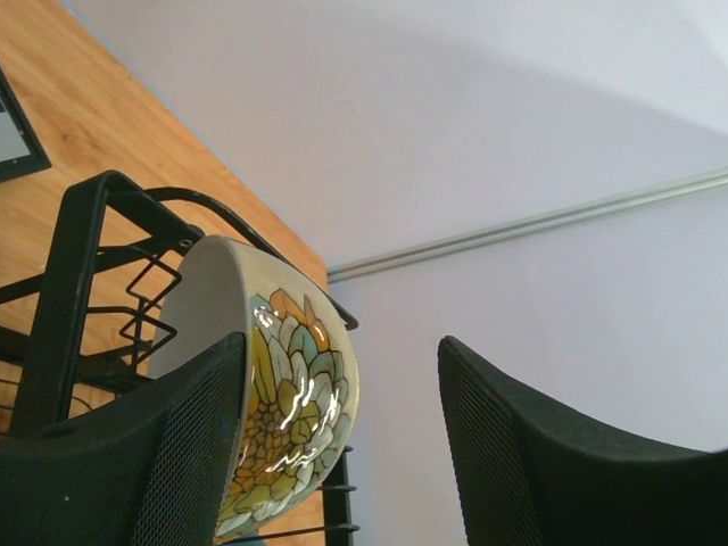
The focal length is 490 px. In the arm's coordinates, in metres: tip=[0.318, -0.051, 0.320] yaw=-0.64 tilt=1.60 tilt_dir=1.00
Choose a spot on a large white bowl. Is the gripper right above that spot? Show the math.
Large white bowl: pixel (241, 292)
Spot straight below the gripper: (298, 349)
Gap right in the picture ≈ -0.016 m
Gap up in the picture ≈ 0.015 m
Picture right, in the arm's axes = (cos(yaw), sin(yaw)) = (cos(-0.64), sin(-0.64)) = (0.802, -0.597)
Picture up, in the arm's axes = (-sin(yaw), cos(yaw)) = (0.597, 0.802)
Move = gap right · picture right + gap up · picture up = -0.016 · (0.802, -0.597) + 0.015 · (0.597, 0.802) = (-0.004, 0.022) m
Target = tip + move = (0.318, -0.051) + (-0.004, 0.022) = (0.314, -0.029) m
Length of the move = √((-0.004)² + 0.022²) = 0.022 m
Lined up (within 0.02 m)? 0.022 ≥ 0.02, so no
